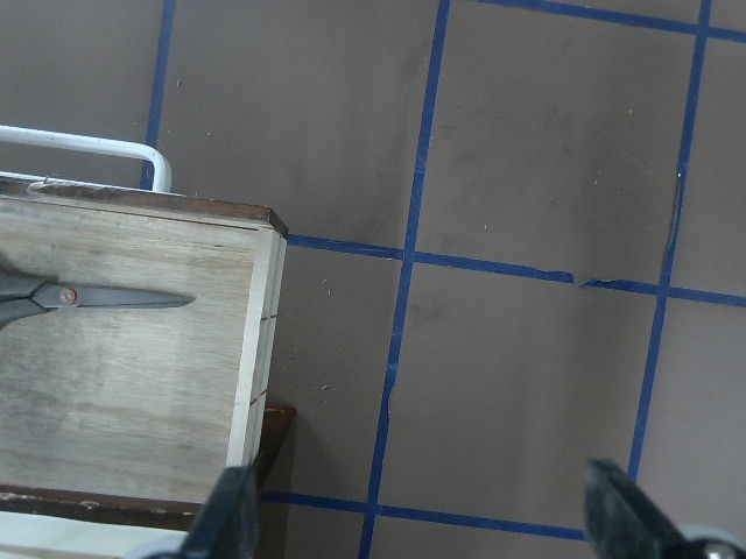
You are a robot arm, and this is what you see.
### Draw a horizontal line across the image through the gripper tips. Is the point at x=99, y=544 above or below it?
Below

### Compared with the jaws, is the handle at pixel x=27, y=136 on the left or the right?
left

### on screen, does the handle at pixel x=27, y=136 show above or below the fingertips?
Above

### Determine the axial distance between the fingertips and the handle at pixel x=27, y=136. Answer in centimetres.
20.0

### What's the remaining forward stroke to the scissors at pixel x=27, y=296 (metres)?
0.207

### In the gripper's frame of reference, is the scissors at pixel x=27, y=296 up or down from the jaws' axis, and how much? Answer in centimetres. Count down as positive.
-2.6

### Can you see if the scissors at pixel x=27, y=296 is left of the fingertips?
Yes

